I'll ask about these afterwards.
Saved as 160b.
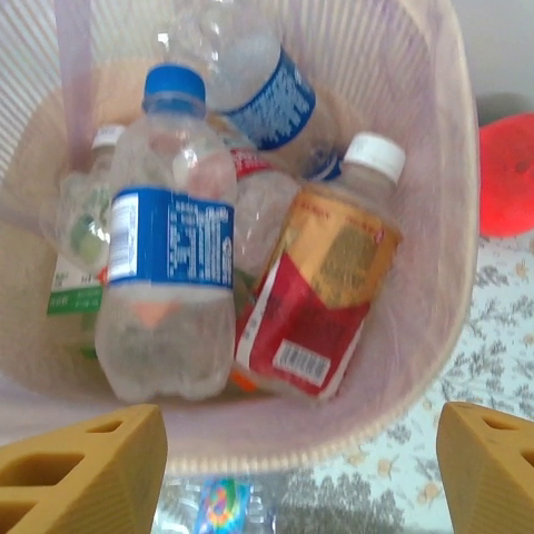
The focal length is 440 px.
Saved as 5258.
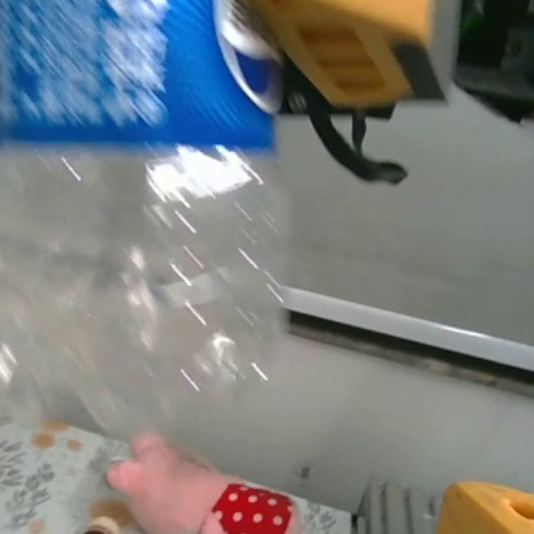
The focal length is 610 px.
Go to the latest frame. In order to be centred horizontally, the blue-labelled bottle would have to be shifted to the right.
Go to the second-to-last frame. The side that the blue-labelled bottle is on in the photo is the left.
